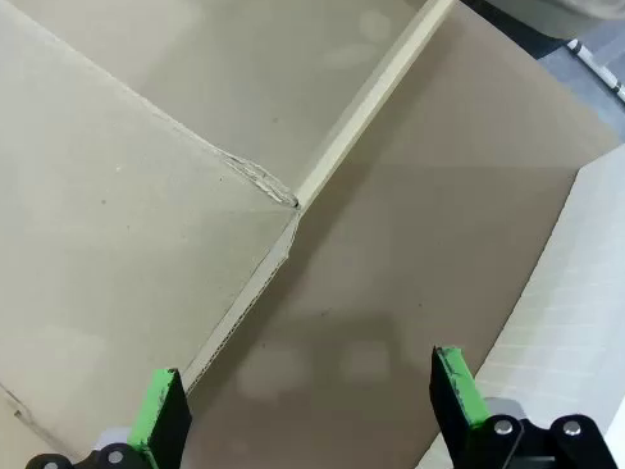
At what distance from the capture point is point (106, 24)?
0.263m

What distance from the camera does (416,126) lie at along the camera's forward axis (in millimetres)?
267

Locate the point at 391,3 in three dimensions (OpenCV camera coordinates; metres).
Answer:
(0.051, -0.148, 0.272)

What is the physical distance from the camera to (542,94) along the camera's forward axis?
268 mm

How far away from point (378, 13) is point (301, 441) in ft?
0.857

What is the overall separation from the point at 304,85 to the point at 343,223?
0.278 feet

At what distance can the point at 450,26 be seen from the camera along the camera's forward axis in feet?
0.894

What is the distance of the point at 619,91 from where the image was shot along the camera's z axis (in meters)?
1.161

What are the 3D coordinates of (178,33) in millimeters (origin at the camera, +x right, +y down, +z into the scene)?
(-83, -125, 265)

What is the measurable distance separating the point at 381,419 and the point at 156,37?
0.867 feet

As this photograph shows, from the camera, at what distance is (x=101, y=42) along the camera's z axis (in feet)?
0.858

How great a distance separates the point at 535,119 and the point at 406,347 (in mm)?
162

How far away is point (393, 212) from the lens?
261 millimetres

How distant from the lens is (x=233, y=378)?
0.824 feet

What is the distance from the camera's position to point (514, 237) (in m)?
0.261

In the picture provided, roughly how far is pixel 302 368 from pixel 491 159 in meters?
0.163

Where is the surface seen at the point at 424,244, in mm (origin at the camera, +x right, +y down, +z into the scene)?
(63, 6, 259)

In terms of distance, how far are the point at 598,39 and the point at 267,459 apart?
1.484 metres
